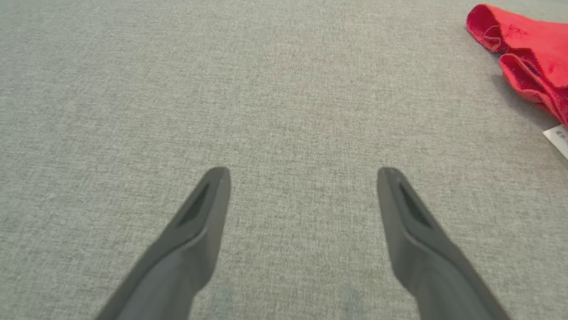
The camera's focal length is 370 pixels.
Q: Is point (358, 50) more than 100mm from where the picture was taken?
A) Yes
B) No
A: A) Yes
Q: Please tell me the depth of point (185, 141) as seen from the camera.
A) 128mm
B) 186mm
A: B) 186mm
Q: For this image, determine the depth of point (367, 284).
A) 216mm
B) 60mm
C) 141mm
D) 92mm
A: C) 141mm
Q: Depth reading at point (245, 250)?
A) 213mm
B) 149mm
A: B) 149mm
Q: Identify whichever of point (37, 81) and point (9, 174) lies farther from the camera.
A) point (9, 174)
B) point (37, 81)
A: B) point (37, 81)
Q: I want to know how far point (16, 161) is from the camera.
A) 359mm
B) 177mm
C) 729mm
A: B) 177mm
Q: How much distance lies between point (358, 50) and point (37, 81), point to point?
A) 202mm
B) 330mm
C) 537mm
D) 124mm
A: A) 202mm
Q: What's the length of the vector from point (9, 174) to point (245, 250)?
A) 119mm
B) 63mm
C) 33mm
D) 17mm
A: A) 119mm
